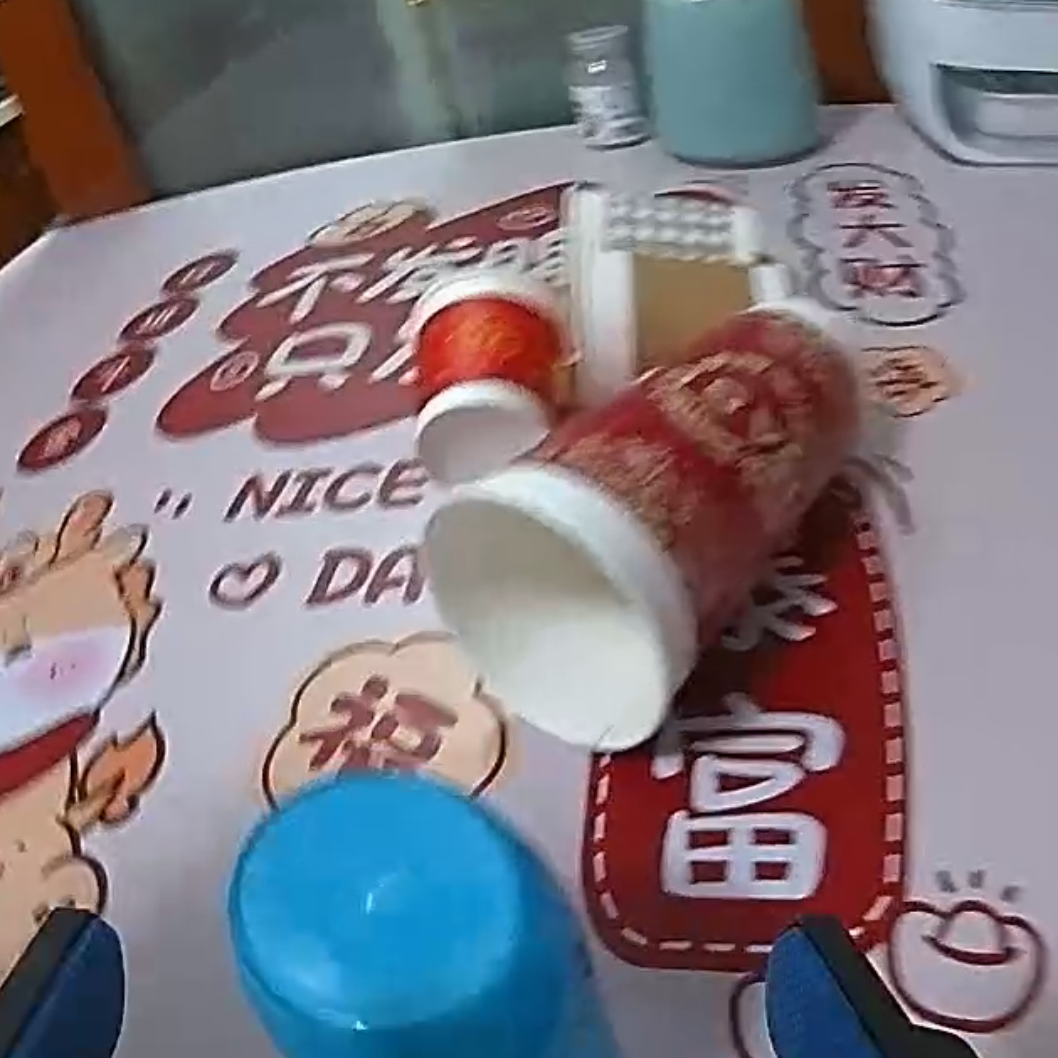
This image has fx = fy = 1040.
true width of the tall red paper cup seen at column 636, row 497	7.2 centimetres.
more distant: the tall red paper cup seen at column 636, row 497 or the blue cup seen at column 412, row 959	The tall red paper cup.
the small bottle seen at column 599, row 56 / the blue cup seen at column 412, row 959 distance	68.8 centimetres.
